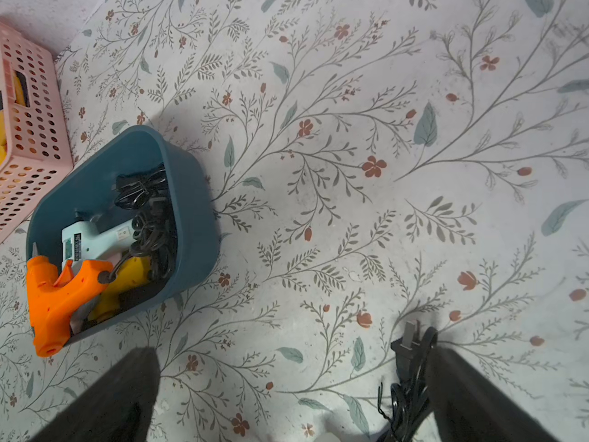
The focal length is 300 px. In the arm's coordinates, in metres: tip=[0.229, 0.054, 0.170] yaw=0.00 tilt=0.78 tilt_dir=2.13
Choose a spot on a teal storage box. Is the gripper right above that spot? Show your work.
Teal storage box: pixel (189, 191)
Where the gripper would land: (390, 298)
Offset right in the image: about -0.174 m
Offset up in the image: about 0.085 m
Image right, in the arm's axes = (cos(yaw), sin(yaw)) = (cos(0.00), sin(0.00)) = (1.000, 0.000)
Image up, in the arm's axes = (-sin(yaw), cos(yaw)) = (0.000, 1.000)
Move = offset right * image right + offset up * image up = -0.174 * (1.000, 0.000) + 0.085 * (0.000, 1.000) = (-0.174, 0.085) m
Target = tip + move = (0.229, 0.054) + (-0.174, 0.085) = (0.055, 0.139) m
Distance to move = sqrt((-0.174)^2 + 0.085^2) = 0.194 m
Lined up (within 0.02 m)? 0.194 >= 0.02, so no
